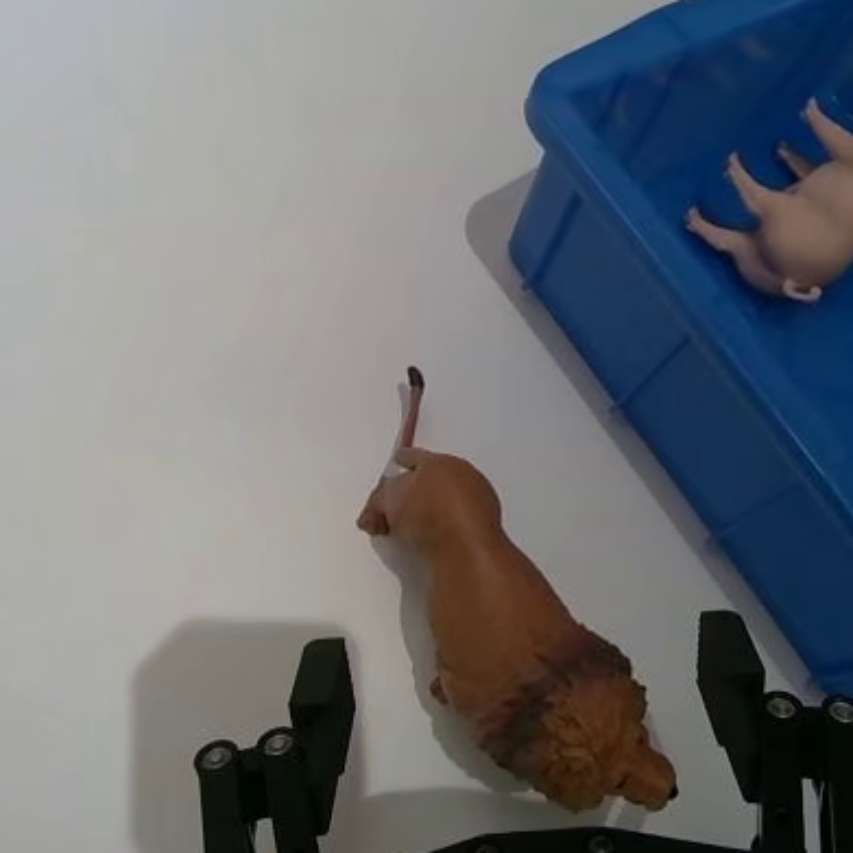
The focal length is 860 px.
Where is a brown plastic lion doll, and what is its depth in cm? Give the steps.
Pixel: (470, 557)
Endpoints: (431, 664), (546, 580)
Span in pixels = sqrt((546 - 431)**2 + (664 - 580)**2) = 142 px
Actual span ~ 3.1 cm
Distance from the camera = focal length * actual span / span in pixels = 860 * 3.1 / 142 = 18.8 cm
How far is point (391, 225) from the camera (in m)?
0.267
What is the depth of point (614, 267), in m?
0.221
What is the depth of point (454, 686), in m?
0.177
